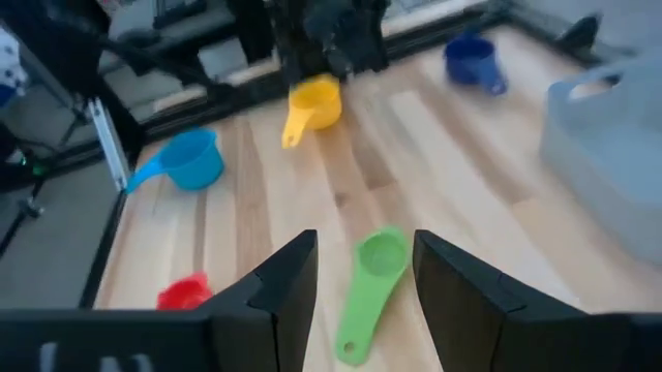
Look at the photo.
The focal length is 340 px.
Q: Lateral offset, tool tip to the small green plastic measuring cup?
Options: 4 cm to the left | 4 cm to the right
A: 4 cm to the right
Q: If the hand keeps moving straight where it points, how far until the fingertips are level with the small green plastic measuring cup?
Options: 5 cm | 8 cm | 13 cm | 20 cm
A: 20 cm
